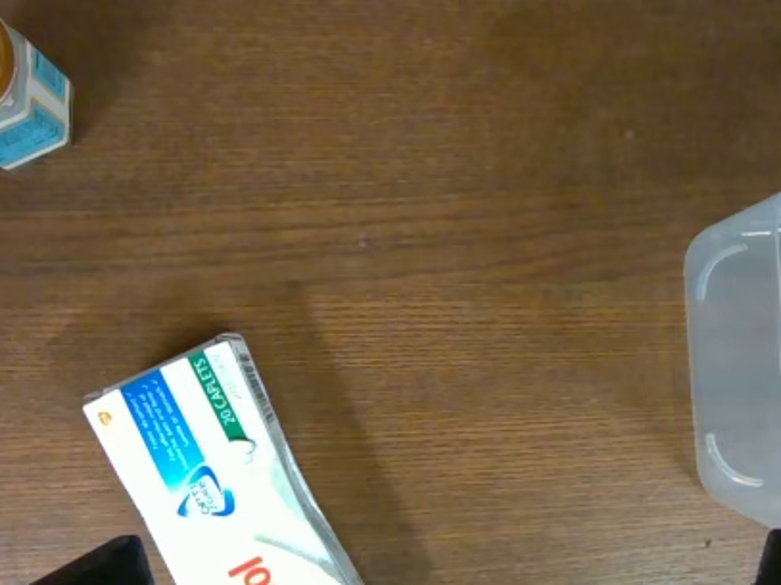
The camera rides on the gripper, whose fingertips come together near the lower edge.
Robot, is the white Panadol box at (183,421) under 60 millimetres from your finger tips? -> No
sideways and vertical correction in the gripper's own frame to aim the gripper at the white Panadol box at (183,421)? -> Left by 85 millimetres; down by 32 millimetres
